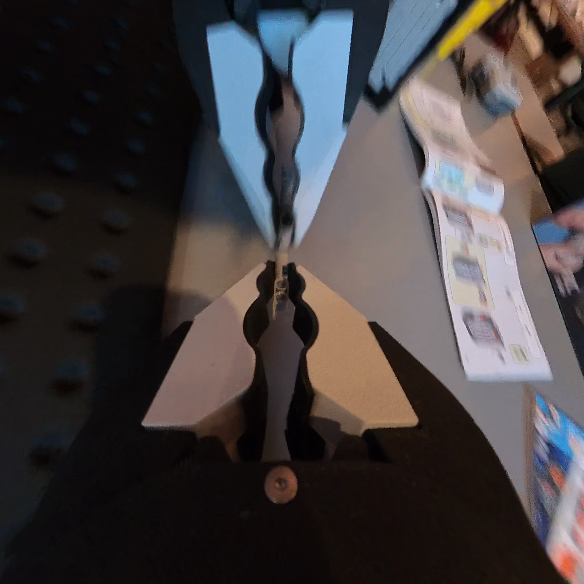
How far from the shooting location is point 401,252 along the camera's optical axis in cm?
23.2

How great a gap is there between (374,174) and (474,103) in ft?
1.078

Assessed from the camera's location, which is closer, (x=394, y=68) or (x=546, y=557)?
(x=546, y=557)

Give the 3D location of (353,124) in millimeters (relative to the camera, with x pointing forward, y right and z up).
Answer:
(265, 59, 159)

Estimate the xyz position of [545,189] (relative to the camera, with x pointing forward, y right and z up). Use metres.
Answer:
(0.457, 0.407, 0.165)

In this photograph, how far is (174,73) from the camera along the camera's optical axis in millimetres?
162

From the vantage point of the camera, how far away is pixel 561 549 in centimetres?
20.2

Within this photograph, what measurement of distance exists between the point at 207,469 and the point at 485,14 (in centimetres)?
58.6

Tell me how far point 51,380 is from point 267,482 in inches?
3.40

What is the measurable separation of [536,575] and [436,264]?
9.19 inches

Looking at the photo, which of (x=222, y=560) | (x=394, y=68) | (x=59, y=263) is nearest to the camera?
(x=222, y=560)

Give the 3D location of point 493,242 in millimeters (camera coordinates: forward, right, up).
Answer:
(294, 208, 51)

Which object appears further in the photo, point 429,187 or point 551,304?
point 551,304

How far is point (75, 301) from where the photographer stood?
0.102 m

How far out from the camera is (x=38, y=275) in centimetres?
10.0

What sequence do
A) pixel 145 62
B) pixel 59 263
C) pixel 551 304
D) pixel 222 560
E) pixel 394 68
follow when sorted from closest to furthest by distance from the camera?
pixel 222 560, pixel 59 263, pixel 145 62, pixel 394 68, pixel 551 304

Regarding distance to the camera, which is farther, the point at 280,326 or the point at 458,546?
the point at 280,326

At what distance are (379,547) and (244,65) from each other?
0.166 meters

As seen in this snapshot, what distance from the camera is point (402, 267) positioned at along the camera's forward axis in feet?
0.745

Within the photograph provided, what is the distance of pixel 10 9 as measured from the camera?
12.9 cm

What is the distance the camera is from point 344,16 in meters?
0.114

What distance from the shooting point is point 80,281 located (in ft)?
0.344

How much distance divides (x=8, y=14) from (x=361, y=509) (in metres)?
0.237
